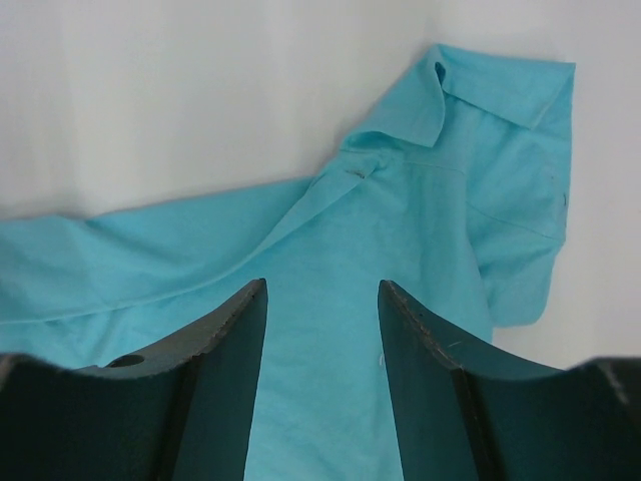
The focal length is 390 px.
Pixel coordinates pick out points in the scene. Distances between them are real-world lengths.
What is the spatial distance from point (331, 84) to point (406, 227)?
0.124 meters

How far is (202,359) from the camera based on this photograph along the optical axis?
7.5 centimetres

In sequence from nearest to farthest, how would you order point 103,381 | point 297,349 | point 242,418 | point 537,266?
1. point 103,381
2. point 242,418
3. point 537,266
4. point 297,349

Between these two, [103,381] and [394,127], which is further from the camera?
[394,127]

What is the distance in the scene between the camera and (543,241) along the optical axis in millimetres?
277

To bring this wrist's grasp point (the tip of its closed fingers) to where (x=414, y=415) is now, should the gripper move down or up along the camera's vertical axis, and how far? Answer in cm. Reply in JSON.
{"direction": "down", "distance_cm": 2.4}

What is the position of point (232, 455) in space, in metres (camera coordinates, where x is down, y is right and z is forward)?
(0.053, -0.023, 0.096)

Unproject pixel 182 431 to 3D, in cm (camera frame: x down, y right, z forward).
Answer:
(3.1, -2.3, 6.4)

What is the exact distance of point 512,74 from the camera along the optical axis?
0.888ft

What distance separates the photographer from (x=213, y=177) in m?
0.314

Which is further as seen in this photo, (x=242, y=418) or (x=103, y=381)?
(x=242, y=418)

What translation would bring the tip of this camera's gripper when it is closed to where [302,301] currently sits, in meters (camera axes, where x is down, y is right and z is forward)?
(0.029, -0.016, 0.163)

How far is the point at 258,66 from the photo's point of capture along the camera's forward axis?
0.305 m

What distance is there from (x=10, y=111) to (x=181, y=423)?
38.7 centimetres

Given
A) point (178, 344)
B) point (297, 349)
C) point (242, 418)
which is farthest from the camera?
point (297, 349)

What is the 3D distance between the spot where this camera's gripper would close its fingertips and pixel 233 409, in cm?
6.2

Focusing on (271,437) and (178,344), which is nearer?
(178,344)

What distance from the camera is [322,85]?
11.85 inches

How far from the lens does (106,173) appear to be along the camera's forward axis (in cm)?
32.3

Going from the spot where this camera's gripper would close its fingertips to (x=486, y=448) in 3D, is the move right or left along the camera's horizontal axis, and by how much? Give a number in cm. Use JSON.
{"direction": "right", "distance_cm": 2.5}

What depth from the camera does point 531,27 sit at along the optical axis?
28.3 cm

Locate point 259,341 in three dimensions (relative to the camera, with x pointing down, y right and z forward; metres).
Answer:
(0.033, -0.022, 0.133)

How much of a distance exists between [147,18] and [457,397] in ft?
1.210

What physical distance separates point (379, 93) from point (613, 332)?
252 mm

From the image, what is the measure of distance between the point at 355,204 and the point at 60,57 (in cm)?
27.4

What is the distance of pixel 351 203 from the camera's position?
0.302 metres

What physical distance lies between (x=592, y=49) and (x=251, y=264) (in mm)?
299
